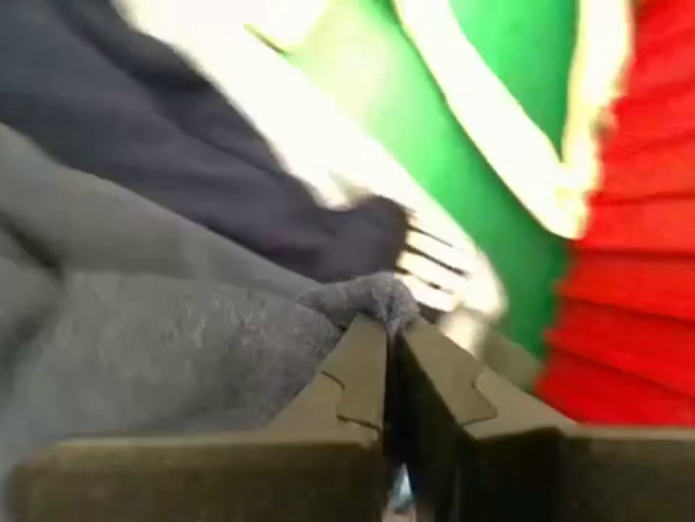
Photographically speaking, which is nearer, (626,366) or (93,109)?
(93,109)

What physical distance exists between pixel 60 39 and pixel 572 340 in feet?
0.989

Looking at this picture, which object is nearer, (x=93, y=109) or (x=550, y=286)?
(x=93, y=109)

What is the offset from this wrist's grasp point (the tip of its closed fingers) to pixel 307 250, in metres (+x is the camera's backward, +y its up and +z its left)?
(-0.070, 0.023, 0.023)

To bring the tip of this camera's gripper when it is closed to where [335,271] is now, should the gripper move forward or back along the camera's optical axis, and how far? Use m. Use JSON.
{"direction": "forward", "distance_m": 0.072}

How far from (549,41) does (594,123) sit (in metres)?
0.063

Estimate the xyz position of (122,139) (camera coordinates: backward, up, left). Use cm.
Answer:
(-16.0, 4.2, 7.8)

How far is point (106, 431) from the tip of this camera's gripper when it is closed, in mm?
90

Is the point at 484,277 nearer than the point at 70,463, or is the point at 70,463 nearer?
the point at 70,463

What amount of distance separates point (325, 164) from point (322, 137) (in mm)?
13

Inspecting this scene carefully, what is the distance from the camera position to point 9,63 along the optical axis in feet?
0.493

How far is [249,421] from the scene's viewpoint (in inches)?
5.48

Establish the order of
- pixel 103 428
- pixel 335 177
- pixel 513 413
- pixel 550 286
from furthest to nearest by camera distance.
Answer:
1. pixel 550 286
2. pixel 335 177
3. pixel 103 428
4. pixel 513 413

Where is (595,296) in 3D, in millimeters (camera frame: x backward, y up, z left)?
(-284, -21, -149)

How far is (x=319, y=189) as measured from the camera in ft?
0.678

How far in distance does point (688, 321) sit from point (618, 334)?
41 mm

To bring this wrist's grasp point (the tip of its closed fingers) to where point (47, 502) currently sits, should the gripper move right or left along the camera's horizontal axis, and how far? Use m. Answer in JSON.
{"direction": "left", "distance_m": 0.031}

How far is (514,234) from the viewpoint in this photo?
31.3 centimetres

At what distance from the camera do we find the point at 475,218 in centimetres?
30.5

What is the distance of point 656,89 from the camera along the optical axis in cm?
28.6

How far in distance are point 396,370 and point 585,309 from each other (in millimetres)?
244

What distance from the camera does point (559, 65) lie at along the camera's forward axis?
0.318 metres

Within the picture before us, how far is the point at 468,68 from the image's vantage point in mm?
294

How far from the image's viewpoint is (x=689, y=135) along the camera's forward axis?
255 mm

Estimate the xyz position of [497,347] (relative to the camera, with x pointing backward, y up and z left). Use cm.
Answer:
(-25.7, -4.7, -8.1)

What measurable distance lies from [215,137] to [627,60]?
0.931 feet

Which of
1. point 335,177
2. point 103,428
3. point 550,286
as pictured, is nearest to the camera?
point 103,428
